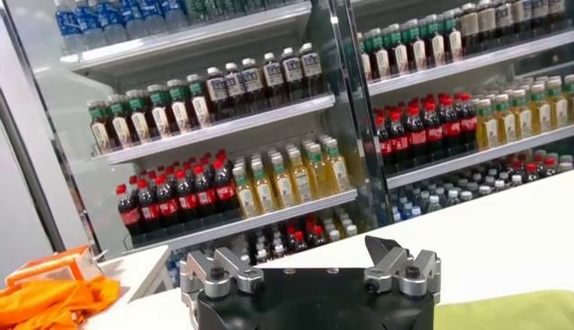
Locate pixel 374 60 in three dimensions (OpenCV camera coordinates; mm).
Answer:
(322, -402, 1087)

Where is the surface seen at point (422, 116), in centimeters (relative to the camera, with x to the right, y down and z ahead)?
(52.0, -20.5, 112.8)

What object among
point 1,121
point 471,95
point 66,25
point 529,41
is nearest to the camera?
point 66,25

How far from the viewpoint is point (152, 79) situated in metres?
1.302

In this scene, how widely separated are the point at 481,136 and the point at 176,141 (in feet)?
3.795

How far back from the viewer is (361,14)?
4.098 feet

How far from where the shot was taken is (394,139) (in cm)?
111.1

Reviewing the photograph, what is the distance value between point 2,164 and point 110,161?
38.54 inches

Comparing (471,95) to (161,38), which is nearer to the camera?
(161,38)

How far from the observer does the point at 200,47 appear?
1.159m

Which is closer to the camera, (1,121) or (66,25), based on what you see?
(66,25)

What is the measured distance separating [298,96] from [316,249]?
667 mm

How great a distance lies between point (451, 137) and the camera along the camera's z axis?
3.706 feet

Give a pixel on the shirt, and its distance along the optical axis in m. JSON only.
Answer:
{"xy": [511, 311], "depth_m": 0.334}

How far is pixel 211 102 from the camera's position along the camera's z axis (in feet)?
3.480

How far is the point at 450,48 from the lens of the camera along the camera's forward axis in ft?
3.636

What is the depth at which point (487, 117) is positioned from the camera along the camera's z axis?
3.712 ft

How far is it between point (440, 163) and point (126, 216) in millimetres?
1168
